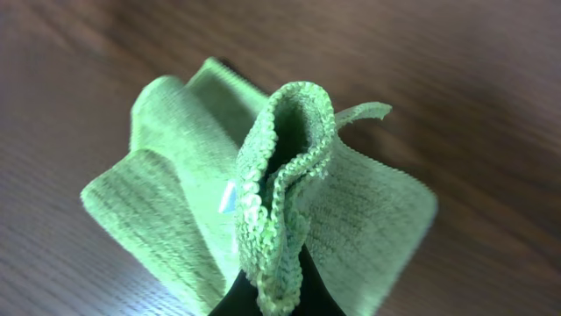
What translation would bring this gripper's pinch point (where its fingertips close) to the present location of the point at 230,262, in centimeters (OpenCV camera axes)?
(-2.6, 2.3, 6.2)

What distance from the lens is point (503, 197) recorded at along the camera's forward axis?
18.3cm

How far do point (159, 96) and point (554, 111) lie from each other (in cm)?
25.9

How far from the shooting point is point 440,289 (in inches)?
6.76

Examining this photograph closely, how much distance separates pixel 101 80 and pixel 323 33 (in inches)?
6.33

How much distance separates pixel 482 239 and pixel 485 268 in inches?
0.68

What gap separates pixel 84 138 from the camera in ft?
0.62

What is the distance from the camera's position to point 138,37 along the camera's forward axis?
0.20 m

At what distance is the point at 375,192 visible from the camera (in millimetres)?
180

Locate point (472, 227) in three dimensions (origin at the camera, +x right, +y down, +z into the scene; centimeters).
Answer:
(12.3, 4.5, 17.9)

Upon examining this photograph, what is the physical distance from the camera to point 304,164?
7.9 cm

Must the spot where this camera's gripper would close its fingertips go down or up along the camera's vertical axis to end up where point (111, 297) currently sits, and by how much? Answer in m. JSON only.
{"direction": "down", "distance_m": 0.050}

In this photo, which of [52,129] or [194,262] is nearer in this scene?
[194,262]

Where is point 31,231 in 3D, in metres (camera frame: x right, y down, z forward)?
(-0.156, 0.047, 0.178)

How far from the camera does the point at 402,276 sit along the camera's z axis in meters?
0.17

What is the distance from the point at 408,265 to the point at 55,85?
26.4 centimetres

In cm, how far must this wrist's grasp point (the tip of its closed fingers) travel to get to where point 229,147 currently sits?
7.8

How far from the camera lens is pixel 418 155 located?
188mm

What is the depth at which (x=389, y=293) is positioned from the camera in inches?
6.74

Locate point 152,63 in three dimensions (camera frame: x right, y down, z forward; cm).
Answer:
(-8.9, -6.6, 20.0)

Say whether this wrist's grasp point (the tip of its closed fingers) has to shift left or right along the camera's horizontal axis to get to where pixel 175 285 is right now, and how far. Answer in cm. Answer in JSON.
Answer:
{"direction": "left", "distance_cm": 5.8}

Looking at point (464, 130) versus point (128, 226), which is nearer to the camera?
point (128, 226)

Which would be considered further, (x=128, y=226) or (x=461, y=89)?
(x=461, y=89)

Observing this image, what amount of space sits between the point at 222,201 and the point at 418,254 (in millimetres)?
125

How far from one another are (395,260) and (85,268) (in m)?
0.19
